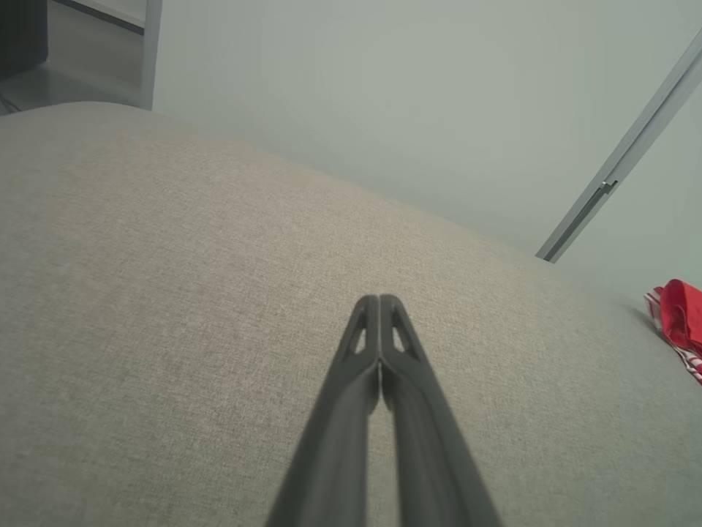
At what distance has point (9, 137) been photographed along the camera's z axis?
0.33 meters

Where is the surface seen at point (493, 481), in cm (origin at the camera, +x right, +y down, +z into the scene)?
(9.0, 13.8, 21.0)

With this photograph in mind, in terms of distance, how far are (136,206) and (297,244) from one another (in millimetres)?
128

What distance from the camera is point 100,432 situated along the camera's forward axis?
172 millimetres

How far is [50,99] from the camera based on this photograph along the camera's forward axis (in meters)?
1.44

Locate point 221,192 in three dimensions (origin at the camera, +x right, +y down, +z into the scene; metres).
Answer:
(-0.123, -0.068, 0.358)

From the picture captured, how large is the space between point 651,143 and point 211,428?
3.221 feet

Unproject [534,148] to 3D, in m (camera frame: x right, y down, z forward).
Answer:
(0.403, -0.254, 0.758)

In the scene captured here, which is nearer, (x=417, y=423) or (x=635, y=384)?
(x=417, y=423)

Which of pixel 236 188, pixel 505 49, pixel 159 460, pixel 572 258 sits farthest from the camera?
pixel 572 258

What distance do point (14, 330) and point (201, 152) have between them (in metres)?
0.28

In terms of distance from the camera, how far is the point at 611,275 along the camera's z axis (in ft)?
2.98

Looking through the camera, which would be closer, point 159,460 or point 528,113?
point 159,460

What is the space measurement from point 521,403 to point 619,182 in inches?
30.77

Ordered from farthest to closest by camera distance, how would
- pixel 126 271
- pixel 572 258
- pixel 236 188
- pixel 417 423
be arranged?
pixel 572 258 > pixel 236 188 > pixel 126 271 > pixel 417 423

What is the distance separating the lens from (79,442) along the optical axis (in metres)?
0.17

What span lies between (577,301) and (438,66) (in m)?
0.52

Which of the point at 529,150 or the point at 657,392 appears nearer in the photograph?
the point at 657,392

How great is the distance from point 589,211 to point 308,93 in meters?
0.71

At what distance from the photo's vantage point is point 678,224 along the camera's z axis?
81.4cm

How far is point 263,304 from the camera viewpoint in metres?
0.26

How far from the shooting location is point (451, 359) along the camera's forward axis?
0.28 m

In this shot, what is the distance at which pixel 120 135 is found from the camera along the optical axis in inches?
15.34
